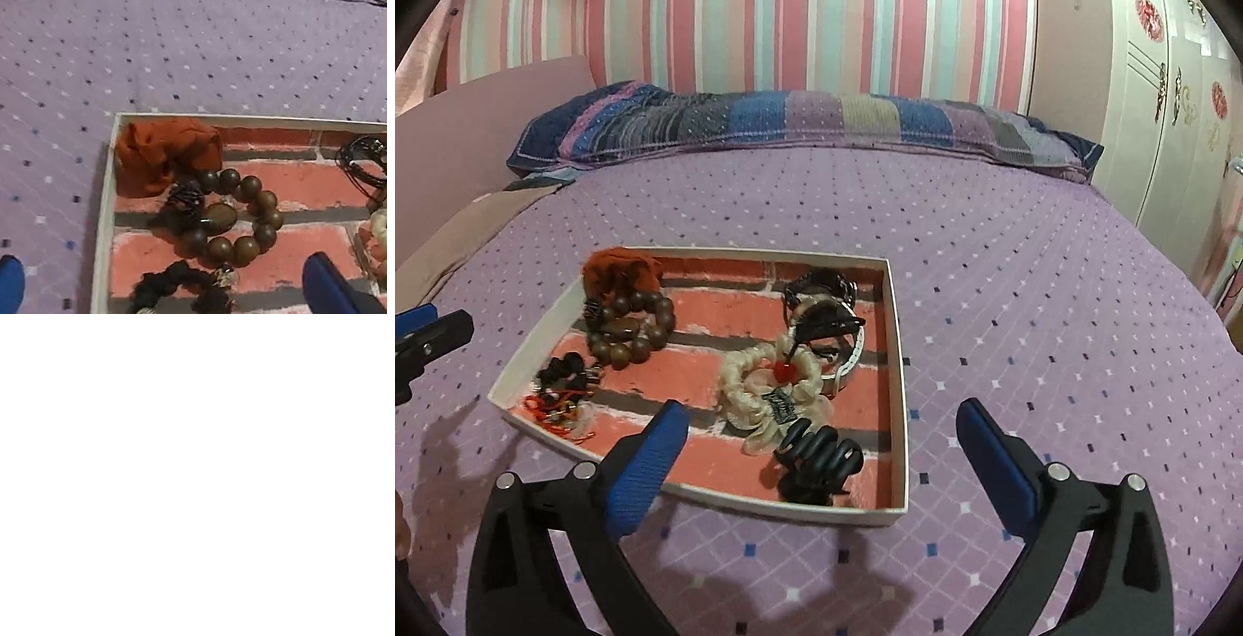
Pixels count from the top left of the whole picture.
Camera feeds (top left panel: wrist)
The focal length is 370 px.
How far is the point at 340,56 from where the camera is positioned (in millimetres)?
605

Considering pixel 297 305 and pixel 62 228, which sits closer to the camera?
pixel 297 305

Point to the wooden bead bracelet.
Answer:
(225, 219)

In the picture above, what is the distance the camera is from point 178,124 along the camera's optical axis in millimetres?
288

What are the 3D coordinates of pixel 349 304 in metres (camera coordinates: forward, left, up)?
(0.085, -0.042, -0.039)

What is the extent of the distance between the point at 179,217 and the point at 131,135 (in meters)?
0.080

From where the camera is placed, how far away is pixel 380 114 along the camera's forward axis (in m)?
0.464

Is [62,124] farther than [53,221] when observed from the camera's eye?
Yes

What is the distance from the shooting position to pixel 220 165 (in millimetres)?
330

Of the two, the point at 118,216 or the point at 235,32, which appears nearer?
the point at 118,216

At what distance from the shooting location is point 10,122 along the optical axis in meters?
0.378

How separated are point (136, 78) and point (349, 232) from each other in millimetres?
324

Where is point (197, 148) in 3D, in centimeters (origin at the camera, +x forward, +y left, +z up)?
(30.9, -0.3, 0.7)

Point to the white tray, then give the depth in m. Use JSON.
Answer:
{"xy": [100, 237], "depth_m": 0.236}

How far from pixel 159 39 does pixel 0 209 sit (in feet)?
1.302

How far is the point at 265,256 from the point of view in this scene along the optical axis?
27.6 centimetres

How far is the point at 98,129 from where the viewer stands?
38.4cm

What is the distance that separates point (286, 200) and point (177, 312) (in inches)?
5.81

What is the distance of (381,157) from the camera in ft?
1.265
